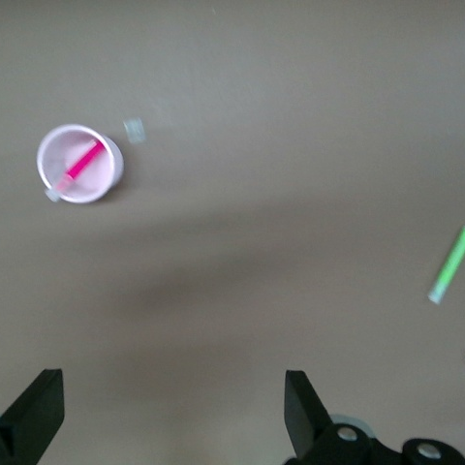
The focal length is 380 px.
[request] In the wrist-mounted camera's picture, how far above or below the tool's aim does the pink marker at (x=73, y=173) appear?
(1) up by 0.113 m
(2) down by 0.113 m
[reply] (1) up by 0.113 m
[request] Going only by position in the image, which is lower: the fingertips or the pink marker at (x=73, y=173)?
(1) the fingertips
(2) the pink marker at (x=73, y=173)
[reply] (1) the fingertips
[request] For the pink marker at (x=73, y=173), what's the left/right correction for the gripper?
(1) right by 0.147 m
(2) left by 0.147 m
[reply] (2) left by 0.147 m
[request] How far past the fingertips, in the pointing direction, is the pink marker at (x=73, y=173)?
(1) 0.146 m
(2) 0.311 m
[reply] (2) 0.311 m
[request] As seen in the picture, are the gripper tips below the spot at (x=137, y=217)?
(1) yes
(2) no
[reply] (1) yes
